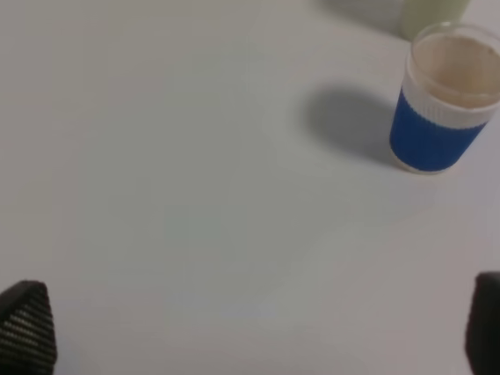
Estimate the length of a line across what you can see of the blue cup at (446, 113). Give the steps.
Actual size ≈ 10.9 cm
Edge pixels: (433, 173), (466, 25)
Size in the image = sqrt((466 - 433)^2 + (173 - 25)^2) = 152 px
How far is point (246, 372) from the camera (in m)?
0.332
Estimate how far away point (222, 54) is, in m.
0.488
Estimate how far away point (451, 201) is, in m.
0.400
